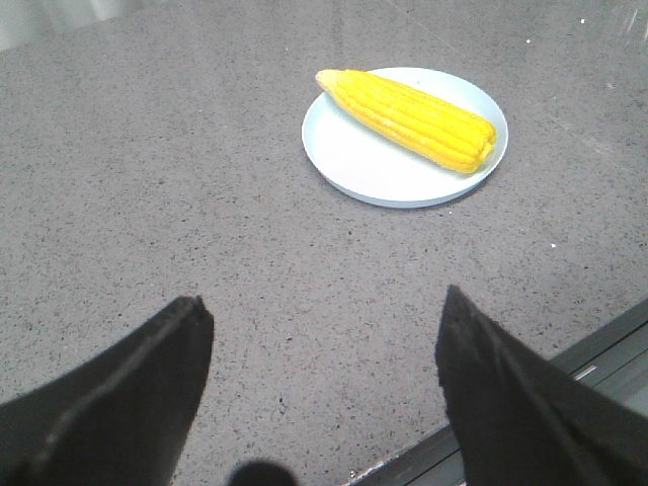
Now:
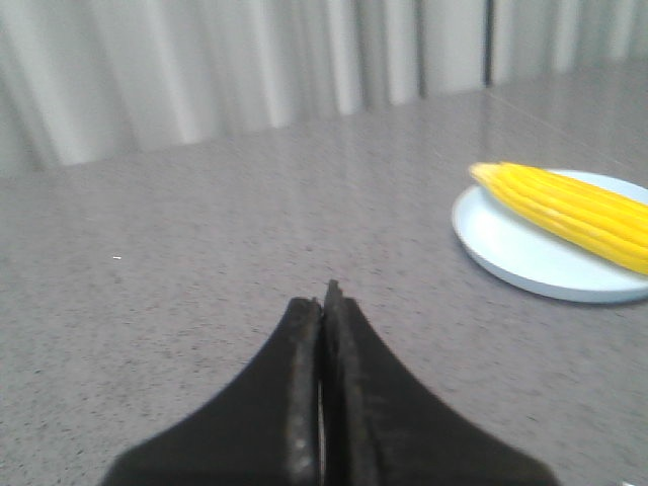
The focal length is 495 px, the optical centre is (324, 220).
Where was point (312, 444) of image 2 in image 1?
on the gripper
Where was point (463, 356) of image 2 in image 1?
[313, 277]
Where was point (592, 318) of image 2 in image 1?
[420, 222]
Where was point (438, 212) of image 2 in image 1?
[289, 122]
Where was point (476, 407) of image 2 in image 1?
[324, 323]
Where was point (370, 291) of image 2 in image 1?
[227, 221]
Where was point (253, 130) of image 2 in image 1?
[80, 26]
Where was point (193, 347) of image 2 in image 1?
[56, 309]
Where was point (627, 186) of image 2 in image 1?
[455, 81]
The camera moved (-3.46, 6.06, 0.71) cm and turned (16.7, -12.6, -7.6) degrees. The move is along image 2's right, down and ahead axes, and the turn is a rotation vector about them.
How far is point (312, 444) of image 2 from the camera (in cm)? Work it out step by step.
Same point in image 1: it moves with the camera, so can't triangulate
Depth: about 6.4 cm
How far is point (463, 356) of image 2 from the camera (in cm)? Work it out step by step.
Same point in image 1: (313, 277)
Lens distortion: small
Corrected for the turn = (313, 277) rotated by (-16.7, 12.6, 7.6) degrees = (409, 441)
Shift in y = 441 - 356 = 85 px
Pixels from centre = 441 - 220 = 221 px
Depth = (focal length * move down - pixels from centre * move ahead) / shift = (495 * 6.06 - 221 * 0.71) / 85 = (2999.7 - 156.91) / 85 = 2842.79 / 85 = 33.4 cm
